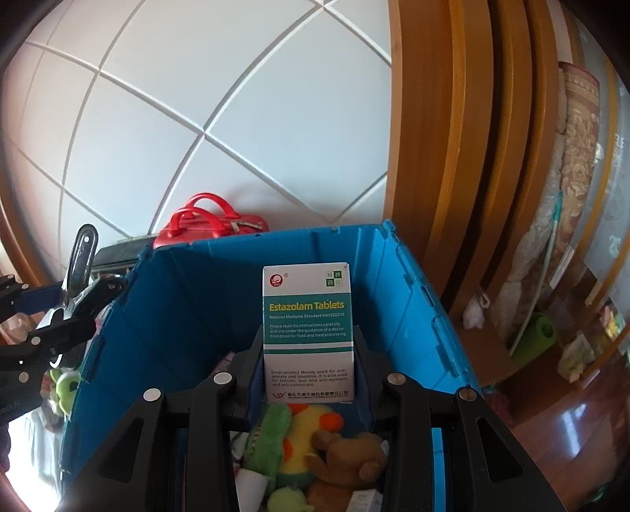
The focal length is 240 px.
Input: I need the actual distance from point <392, 123> to point <395, 345>, not the on-screen one. No need to be exact. Use a full sentence.
Output: Going straight from point <392, 123> to point <395, 345> covers 436 millimetres.
Input: Is the camera more than 600 millimetres away from point <184, 349>? Return a boolean.
Output: False
Input: Depth of point <271, 136> from the viewer? No need to be exact. Use a full sentence.
Output: In camera coordinates, point <271, 136> has a depth of 503 millimetres.
Input: Please tell me the depth of point <138, 310> as seen from the camera. No need to be exact. Use a full sentence.
Output: Point <138, 310> is at a depth of 283 millimetres.
